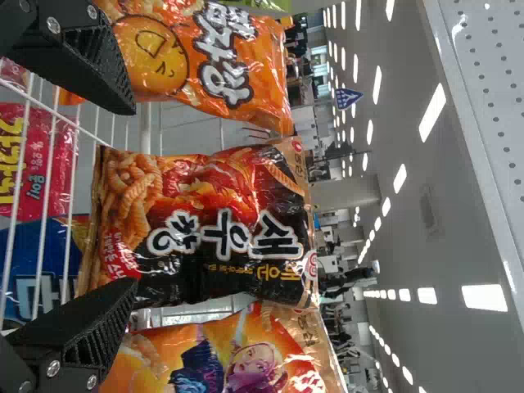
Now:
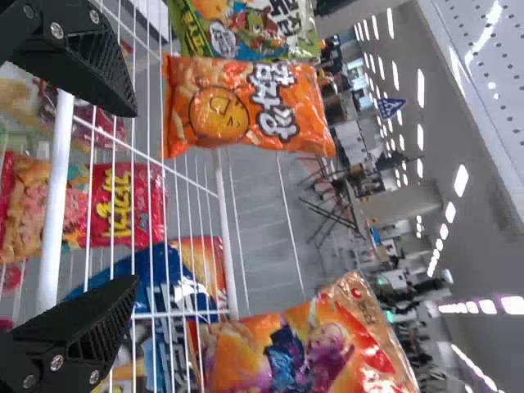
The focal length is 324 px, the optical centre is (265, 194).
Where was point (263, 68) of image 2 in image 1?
[216, 8]
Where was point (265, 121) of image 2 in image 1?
[210, 76]
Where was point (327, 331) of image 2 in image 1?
[255, 353]
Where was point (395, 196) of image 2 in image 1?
[339, 185]
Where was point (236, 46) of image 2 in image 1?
out of view
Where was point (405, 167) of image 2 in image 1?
[352, 159]
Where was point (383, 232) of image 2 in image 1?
[323, 219]
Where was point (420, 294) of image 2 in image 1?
[350, 281]
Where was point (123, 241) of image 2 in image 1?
[2, 209]
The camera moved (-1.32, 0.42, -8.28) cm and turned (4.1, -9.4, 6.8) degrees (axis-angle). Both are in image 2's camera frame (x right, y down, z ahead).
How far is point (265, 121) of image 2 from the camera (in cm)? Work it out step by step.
Same point in image 1: (210, 76)
Lens distortion: small
Corrected for the turn = (210, 76) rotated by (-4.1, 9.4, -6.8) degrees = (253, 107)
Shift in y = 107 - 121 = -14 px
Pixels from centre = 107 - 194 = -87 px
Depth = (focal length · move down - pixels from centre · move ahead) / shift = (324 · 0.42 - (-87) · (-8.28)) / (-14) = (136.08 - 720.36) / (-14) = -584.28 / (-14) = 41.7 cm
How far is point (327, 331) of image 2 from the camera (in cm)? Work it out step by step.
Same point in image 1: (255, 353)
Lens distortion: small
Corrected for the turn = (255, 353) rotated by (-4.1, 9.4, -6.8) degrees = (330, 382)
Shift in y = 382 - 331 = 51 px
Pixels from centre = 382 - 194 = 188 px
Depth = (focal length · move down - pixels from centre · move ahead) / shift = (324 · 0.42 - 188 · (-8.28)) / 51 = (136.08 - (-1556.64)) / 51 = 1692.72 / 51 = 33.2 cm
